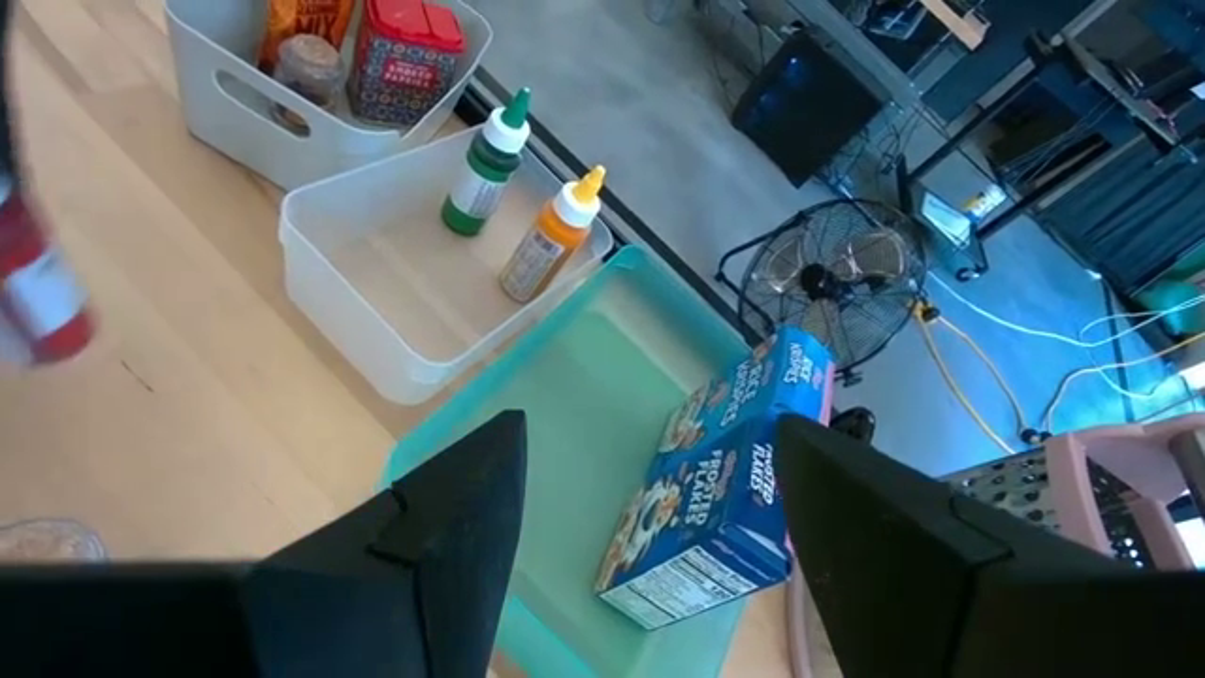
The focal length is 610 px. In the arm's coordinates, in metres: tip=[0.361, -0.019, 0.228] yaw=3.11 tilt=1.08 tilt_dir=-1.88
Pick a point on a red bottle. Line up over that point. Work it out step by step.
Red bottle: at (44, 298)
Spot straight below the gripper: (384, 661)
Error right in the image: about -0.155 m
Error up in the image: about 0.086 m
Image right, in the arm's axes = (cos(yaw), sin(yaw)) = (cos(3.11), sin(3.11)) = (-1.000, 0.032)
Image up, in the arm's axes = (-sin(yaw), cos(yaw)) = (-0.032, -1.000)
Move = error right * image right + error up * image up = -0.155 * (-1.000, 0.032) + 0.086 * (-0.032, -1.000) = (0.152, -0.091) m
New position = tip + move = (0.361, -0.019) + (0.152, -0.091) = (0.513, -0.110) m
Distance to move = sqrt(0.152^2 + (-0.091)^2) = 0.177 m
Lined up before the move (within 0.02 m)? 0.177 >= 0.02, so no
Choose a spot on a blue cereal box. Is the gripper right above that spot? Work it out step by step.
Blue cereal box: at (697, 552)
Spot straight below the gripper: (384, 661)
Error right in the image: about 0.117 m
Error up in the image: about 0.042 m
Image right, in the arm's axes = (cos(yaw), sin(yaw)) = (cos(3.11), sin(3.11)) = (-1.000, 0.032)
Image up, in the arm's axes = (-sin(yaw), cos(yaw)) = (-0.032, -1.000)
Move = error right * image right + error up * image up = 0.117 * (-1.000, 0.032) + 0.042 * (-0.032, -1.000) = (-0.118, -0.038) m
New position = tip + move = (0.361, -0.019) + (-0.118, -0.038) = (0.243, -0.057) m
Distance to move = sqrt((-0.118)^2 + (-0.038)^2) = 0.124 m
Lined up (within 0.02 m)? 0.124 >= 0.02, so no
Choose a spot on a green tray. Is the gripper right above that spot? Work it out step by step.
Green tray: at (633, 341)
Spot straight below the gripper: (384, 661)
Error right in the image: about 0.143 m
Error up in the image: about 0.237 m
Image right, in the arm's axes = (cos(yaw), sin(yaw)) = (cos(3.11), sin(3.11)) = (-1.000, 0.032)
Image up, in the arm's axes = (-sin(yaw), cos(yaw)) = (-0.032, -1.000)
Move = error right * image right + error up * image up = 0.143 * (-1.000, 0.032) + 0.237 * (-0.032, -1.000) = (-0.151, -0.232) m
New position = tip + move = (0.361, -0.019) + (-0.151, -0.232) = (0.210, -0.251) m
Distance to move = sqrt((-0.151)^2 + (-0.232)^2) = 0.277 m
Lined up (within 0.02 m)? 0.277 >= 0.02, so no
